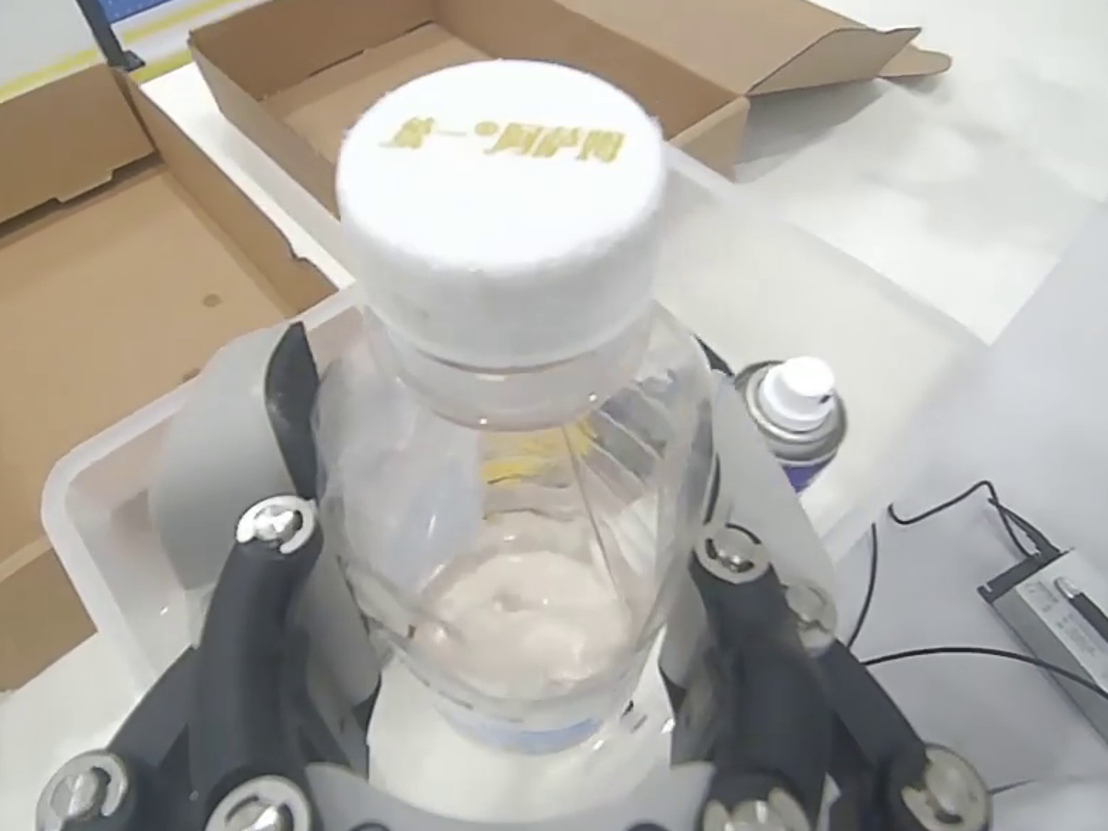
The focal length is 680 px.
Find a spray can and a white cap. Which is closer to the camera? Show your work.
Spray can: pixel (793, 399), depth ≈ 21.8 cm
White cap: pixel (499, 193), depth ≈ 7.4 cm
Compare the depths: 7.4 < 21.8
Closer: white cap
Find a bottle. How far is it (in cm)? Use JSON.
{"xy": [486, 271], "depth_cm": 7.0}
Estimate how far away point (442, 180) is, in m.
0.076
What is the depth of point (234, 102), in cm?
45.1
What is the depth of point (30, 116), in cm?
41.9
